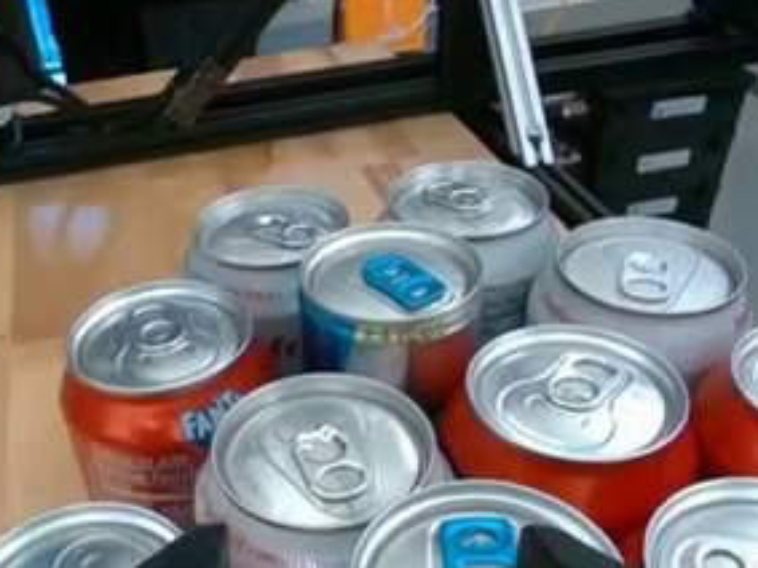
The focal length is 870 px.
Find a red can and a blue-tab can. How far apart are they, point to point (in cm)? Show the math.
Red can: at (566, 419), depth ≈ 21.7 cm
Blue-tab can: at (387, 274), depth ≈ 24.7 cm
Difference across the image ≈ 5.8 cm
Depth difference = 24.7 - 21.7 = 3.0 cm
Distance = √(difference across the image² + depth difference²) = √(5.8² + 3.0²) = 6.5 cm
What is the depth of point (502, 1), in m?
0.584
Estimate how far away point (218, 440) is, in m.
0.216
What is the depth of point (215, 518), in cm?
20.8
